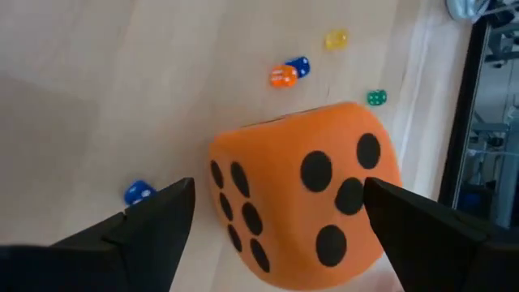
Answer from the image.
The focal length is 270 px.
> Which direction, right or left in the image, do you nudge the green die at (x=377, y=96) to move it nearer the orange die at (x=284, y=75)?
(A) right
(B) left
(B)
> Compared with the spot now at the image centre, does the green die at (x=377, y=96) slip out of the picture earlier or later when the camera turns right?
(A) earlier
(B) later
(B)
